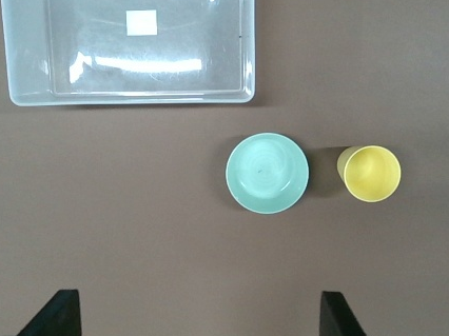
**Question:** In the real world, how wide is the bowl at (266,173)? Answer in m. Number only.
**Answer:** 0.122

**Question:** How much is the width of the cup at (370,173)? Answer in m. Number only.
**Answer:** 0.082

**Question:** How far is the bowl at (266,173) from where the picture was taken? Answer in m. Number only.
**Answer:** 0.626

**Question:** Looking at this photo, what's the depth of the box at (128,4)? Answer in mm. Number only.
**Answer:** 604

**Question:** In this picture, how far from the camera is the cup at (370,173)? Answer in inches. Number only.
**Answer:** 23.6

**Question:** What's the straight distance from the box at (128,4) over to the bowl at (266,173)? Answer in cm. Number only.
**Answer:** 32.6

